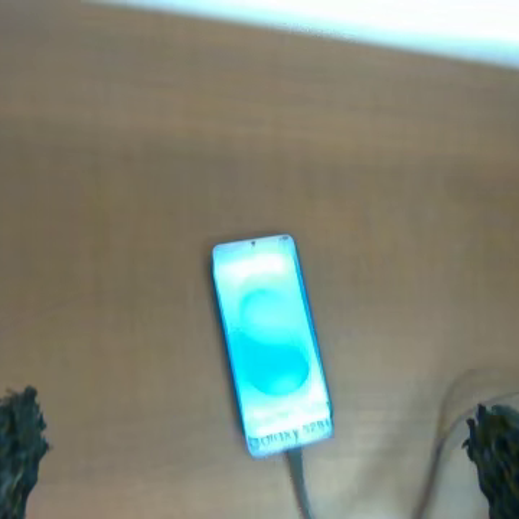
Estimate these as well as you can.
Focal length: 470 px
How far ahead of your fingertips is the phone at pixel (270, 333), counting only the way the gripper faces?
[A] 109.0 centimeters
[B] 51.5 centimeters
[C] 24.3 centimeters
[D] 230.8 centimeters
[C] 24.3 centimeters
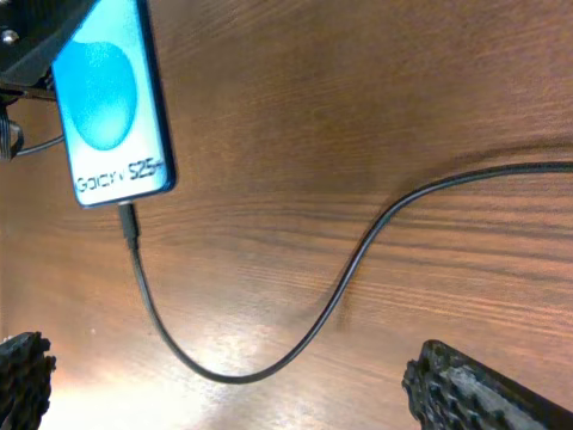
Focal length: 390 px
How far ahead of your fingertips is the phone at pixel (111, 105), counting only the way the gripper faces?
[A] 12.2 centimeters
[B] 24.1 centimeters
[A] 12.2 centimeters
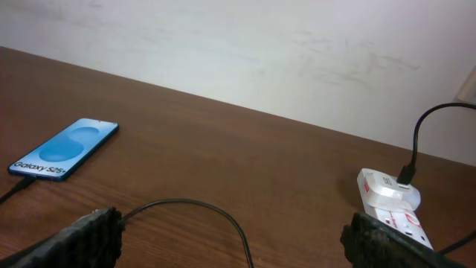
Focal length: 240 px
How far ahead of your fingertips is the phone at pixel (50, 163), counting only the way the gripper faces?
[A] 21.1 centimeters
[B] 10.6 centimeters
[A] 21.1 centimeters
